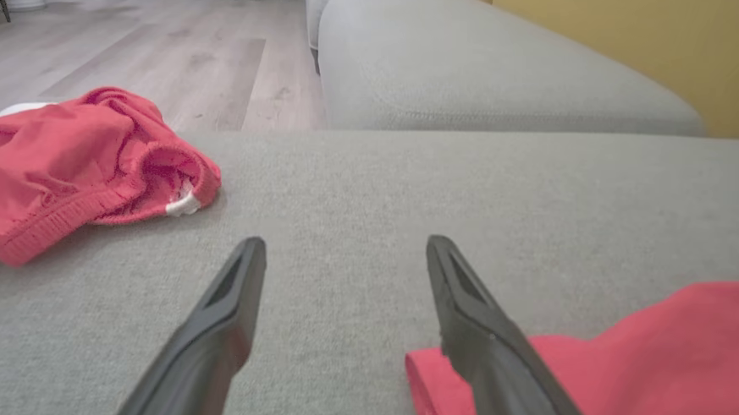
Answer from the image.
Of the point at (95, 145) and the point at (723, 127), the camera is farther from the point at (723, 127).
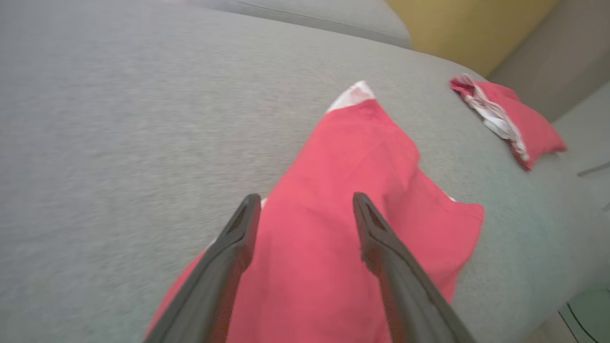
Of the point at (366, 209) and the point at (409, 204), the camera is farther from the point at (409, 204).
